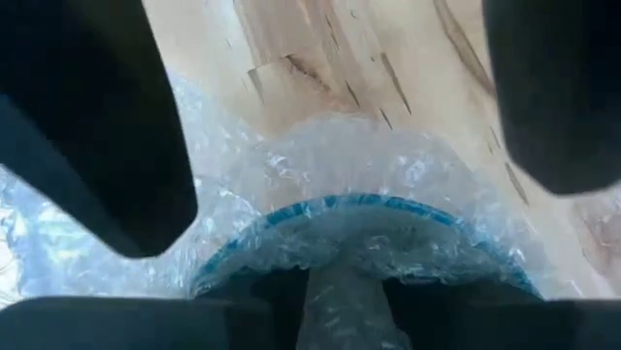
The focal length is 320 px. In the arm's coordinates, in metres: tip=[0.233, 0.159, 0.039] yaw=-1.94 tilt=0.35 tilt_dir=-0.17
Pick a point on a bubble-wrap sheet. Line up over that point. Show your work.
Bubble-wrap sheet: pixel (340, 160)
Going straight down, the gripper lands at: (342, 229)
Error right in the picture ≈ 0.001 m
Error up in the picture ≈ 0.026 m
Picture right, in the arm's axes = (cos(yaw), sin(yaw)) = (cos(-1.94), sin(-1.94)) = (-0.361, -0.933)
Picture up, in the arm's axes = (-sin(yaw), cos(yaw)) = (0.933, -0.361)
Move = error right * picture right + error up * picture up = 0.001 * (-0.361, -0.933) + 0.026 * (0.933, -0.361) = (0.024, -0.010) m
Target = tip + move = (0.233, 0.159) + (0.024, -0.010) = (0.257, 0.149) m
Length of the move = sqrt(0.024^2 + (-0.010)^2) = 0.026 m
Lined up before moving (within 0.02 m)? 0.026 >= 0.02, so no
